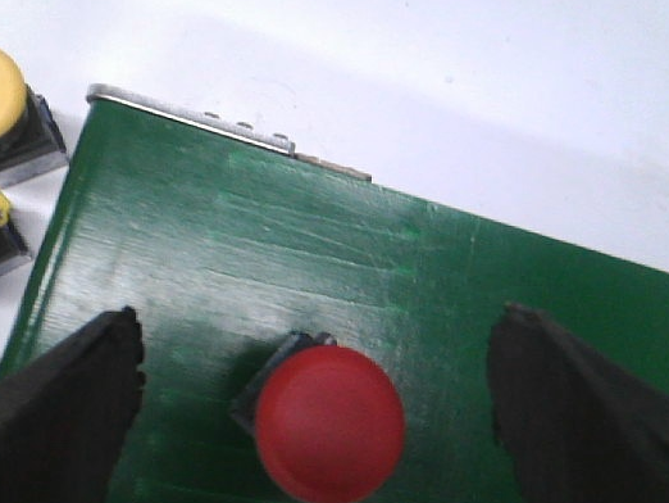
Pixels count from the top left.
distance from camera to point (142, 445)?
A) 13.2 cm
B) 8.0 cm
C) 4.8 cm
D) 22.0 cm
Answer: D)
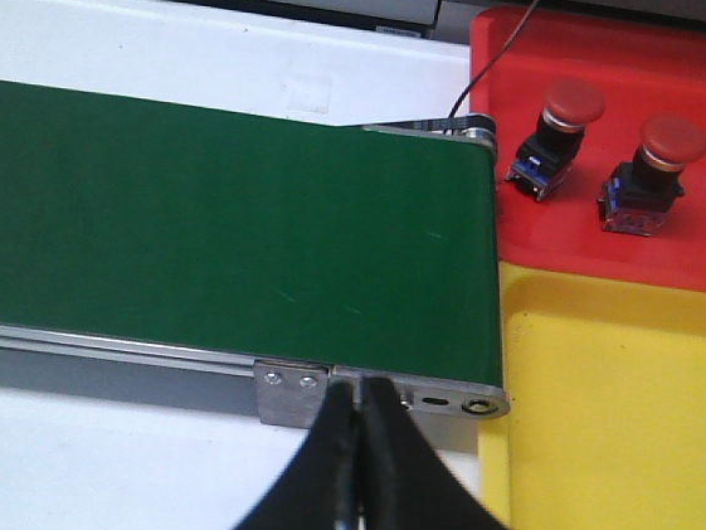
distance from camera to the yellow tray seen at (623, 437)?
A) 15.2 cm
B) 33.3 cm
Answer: B)
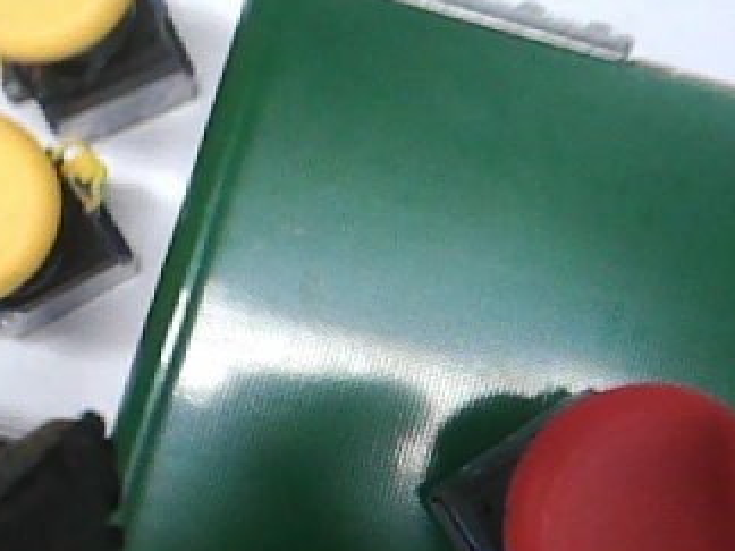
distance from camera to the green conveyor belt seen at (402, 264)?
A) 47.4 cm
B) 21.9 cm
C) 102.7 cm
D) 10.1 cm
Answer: B)
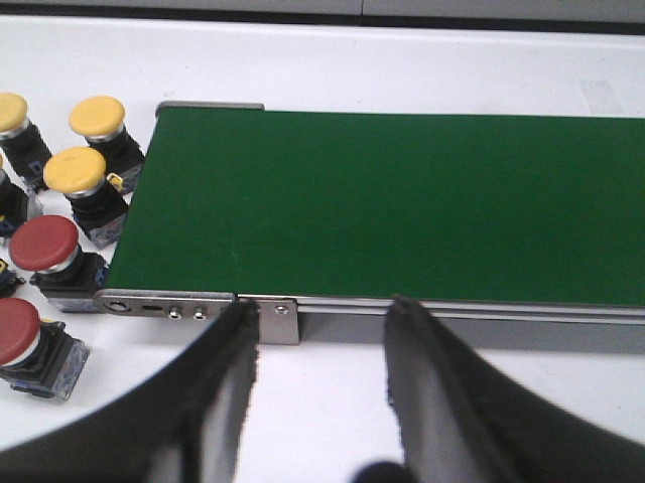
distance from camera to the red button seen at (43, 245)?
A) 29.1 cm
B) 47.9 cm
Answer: A)
